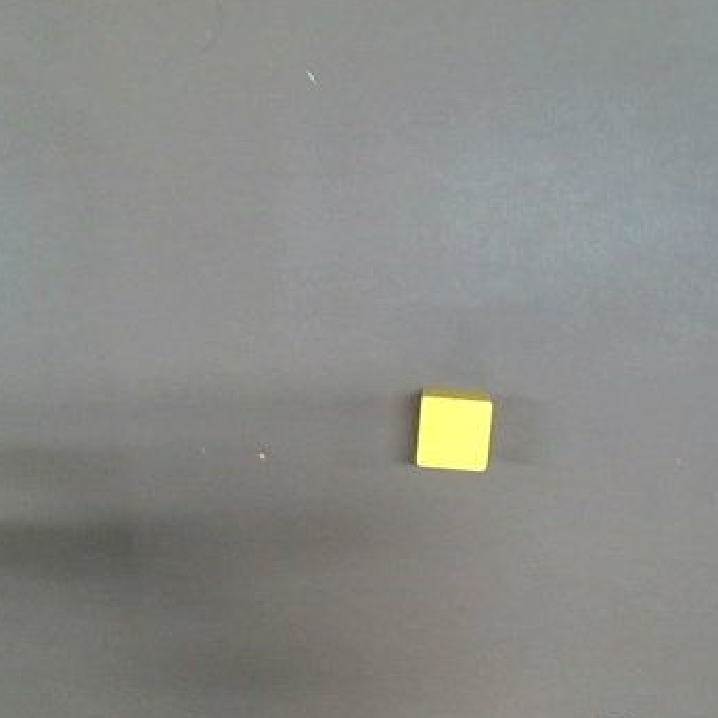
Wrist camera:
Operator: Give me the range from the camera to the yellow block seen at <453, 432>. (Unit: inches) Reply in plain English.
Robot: In this image, the depth of the yellow block seen at <453, 432> is roughly 22.2 in.
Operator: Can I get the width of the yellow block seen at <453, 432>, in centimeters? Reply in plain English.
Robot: The span of the yellow block seen at <453, 432> from edge to edge is 5.1 cm.
